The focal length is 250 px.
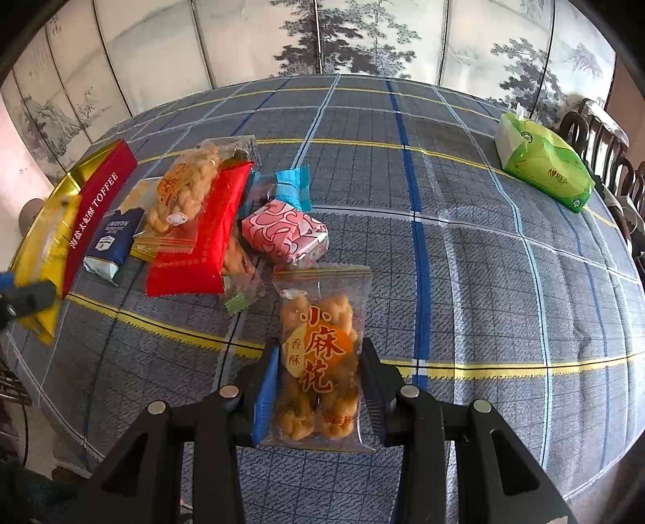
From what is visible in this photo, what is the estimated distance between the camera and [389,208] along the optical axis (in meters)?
0.176

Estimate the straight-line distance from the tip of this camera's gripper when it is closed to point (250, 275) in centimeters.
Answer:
5.9

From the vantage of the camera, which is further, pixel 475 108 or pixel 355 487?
pixel 475 108

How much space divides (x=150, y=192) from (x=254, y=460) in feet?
0.790

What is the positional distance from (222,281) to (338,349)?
0.232 ft

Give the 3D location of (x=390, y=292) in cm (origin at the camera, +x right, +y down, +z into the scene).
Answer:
(4.3, 0.8, 14.0)

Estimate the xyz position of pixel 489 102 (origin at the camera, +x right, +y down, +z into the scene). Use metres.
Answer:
(0.405, -0.417, 0.364)

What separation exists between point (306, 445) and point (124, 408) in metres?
0.121

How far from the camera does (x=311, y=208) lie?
18.0 centimetres

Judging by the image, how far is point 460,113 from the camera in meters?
0.295

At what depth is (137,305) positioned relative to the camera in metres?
0.146

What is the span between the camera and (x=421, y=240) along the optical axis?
159 mm

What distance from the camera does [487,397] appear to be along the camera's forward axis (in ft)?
0.336

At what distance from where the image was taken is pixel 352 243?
162 millimetres

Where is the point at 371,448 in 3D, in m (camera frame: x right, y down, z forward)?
(0.025, 0.080, 0.095)

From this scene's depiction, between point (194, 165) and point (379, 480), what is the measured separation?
0.218 meters

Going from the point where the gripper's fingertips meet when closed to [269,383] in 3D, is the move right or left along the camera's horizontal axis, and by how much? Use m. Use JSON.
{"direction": "left", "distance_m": 0.020}

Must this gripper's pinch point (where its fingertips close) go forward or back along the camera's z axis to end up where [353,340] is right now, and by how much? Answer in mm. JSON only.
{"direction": "back", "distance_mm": 21}

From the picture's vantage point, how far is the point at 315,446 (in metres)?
0.092

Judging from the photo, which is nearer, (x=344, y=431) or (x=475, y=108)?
(x=344, y=431)

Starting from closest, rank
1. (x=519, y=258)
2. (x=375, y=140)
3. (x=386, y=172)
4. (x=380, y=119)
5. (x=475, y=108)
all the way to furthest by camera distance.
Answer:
(x=519, y=258), (x=386, y=172), (x=375, y=140), (x=380, y=119), (x=475, y=108)

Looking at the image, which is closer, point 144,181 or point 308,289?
point 308,289

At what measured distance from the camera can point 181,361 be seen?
12.5 centimetres

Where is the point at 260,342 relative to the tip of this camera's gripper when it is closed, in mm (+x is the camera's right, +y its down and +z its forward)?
(-32, -2, 1)

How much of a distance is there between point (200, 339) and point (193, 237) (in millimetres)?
60

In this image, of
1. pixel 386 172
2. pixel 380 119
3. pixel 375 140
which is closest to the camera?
pixel 386 172
